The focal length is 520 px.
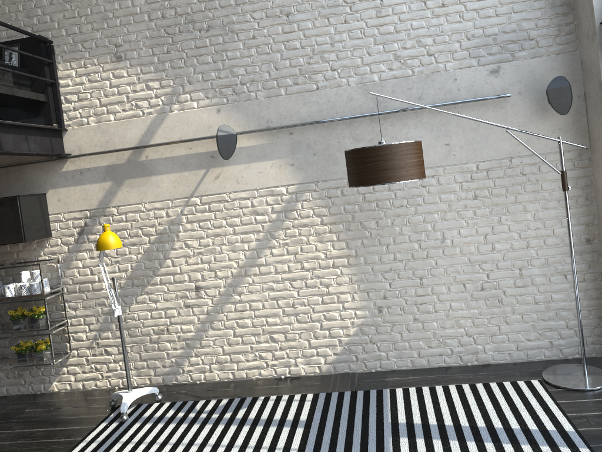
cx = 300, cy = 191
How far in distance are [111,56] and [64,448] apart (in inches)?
130

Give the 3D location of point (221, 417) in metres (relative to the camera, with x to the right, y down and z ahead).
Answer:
(-0.62, 1.75, 4.04)

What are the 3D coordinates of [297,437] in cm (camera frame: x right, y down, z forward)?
(-3, 169, 358)

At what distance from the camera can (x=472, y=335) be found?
4.46 metres

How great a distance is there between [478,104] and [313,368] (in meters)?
2.70

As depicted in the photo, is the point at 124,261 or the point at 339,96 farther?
the point at 124,261

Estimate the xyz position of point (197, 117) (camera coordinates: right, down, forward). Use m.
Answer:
(-0.93, -0.68, 4.71)

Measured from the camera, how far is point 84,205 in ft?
16.1

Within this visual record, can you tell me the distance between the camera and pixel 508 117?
4317mm

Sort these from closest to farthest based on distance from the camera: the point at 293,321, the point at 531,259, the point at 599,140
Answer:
the point at 599,140
the point at 531,259
the point at 293,321

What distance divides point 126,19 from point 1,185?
2.01 m

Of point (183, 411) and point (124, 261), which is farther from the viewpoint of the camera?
point (124, 261)

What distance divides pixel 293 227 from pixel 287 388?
54.3 inches

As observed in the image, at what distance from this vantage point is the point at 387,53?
4436 millimetres

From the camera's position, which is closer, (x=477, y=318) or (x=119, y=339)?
(x=477, y=318)

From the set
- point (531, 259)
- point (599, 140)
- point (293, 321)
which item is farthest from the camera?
point (293, 321)

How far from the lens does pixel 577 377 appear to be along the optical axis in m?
3.94

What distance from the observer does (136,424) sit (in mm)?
4111

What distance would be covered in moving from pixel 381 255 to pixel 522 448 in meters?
1.83

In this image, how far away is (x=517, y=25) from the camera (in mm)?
4277

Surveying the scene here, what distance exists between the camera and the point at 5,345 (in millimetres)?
5083

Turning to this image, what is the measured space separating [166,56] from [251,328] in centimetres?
258

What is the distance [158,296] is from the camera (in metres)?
4.85
